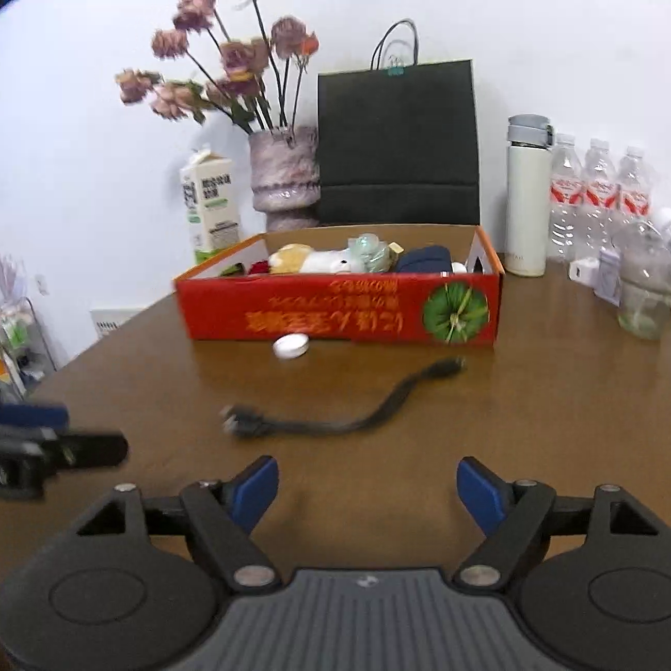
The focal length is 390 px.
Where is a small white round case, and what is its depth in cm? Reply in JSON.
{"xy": [291, 346], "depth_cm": 34.8}
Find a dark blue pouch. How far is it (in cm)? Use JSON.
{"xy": [424, 258], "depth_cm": 44.5}
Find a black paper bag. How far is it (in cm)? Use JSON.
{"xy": [396, 141], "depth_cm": 50.6}
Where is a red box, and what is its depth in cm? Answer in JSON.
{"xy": [341, 315], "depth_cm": 34.7}
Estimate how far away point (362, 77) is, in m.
0.469
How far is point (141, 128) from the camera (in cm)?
69.7
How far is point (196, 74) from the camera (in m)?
0.594
